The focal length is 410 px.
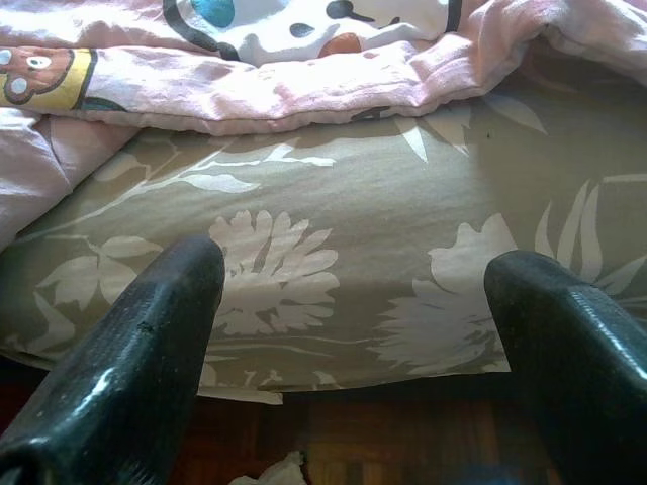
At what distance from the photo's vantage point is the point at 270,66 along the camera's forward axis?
0.25m

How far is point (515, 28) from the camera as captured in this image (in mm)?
184

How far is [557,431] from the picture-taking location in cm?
7.2

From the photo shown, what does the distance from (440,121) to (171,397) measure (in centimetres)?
20.6

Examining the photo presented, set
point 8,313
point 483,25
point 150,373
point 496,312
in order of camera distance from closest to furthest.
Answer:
point 150,373
point 496,312
point 483,25
point 8,313

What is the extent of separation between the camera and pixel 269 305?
0.801ft

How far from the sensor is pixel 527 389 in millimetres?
82

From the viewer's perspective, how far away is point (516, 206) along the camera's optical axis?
0.21 metres

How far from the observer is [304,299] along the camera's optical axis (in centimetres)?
23.7

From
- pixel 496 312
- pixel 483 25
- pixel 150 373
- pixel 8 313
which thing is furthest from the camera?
pixel 8 313

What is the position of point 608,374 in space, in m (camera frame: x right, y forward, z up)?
(0.042, 0.060, -0.020)

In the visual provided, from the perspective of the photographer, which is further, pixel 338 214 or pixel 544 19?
pixel 338 214

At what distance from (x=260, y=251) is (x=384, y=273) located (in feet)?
0.23

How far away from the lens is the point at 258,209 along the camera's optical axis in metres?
0.23

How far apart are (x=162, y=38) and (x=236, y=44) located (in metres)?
0.04

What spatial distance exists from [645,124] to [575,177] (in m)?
0.04

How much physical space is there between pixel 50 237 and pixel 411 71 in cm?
23.8

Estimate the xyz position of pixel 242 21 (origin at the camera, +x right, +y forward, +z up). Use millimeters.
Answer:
(-53, 255, 140)

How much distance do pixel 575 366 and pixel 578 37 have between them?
0.17m

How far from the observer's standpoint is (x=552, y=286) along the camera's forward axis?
7.6 cm

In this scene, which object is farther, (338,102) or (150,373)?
(338,102)

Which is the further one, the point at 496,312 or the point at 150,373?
the point at 496,312

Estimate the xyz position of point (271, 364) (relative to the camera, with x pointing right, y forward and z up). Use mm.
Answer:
(-44, 327, -97)
